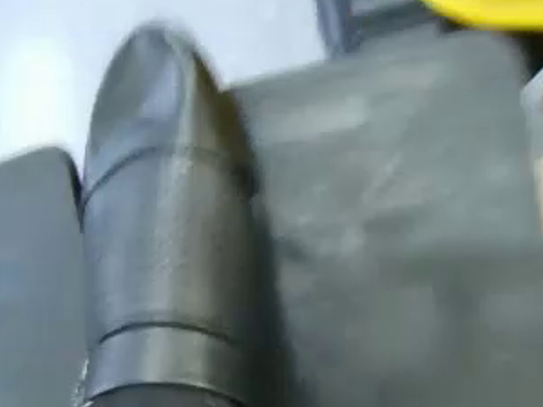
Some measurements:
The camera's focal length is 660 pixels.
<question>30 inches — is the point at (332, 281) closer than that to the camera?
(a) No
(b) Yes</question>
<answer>b</answer>
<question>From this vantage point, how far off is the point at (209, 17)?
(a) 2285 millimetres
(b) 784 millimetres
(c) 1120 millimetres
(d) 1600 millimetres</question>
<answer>d</answer>
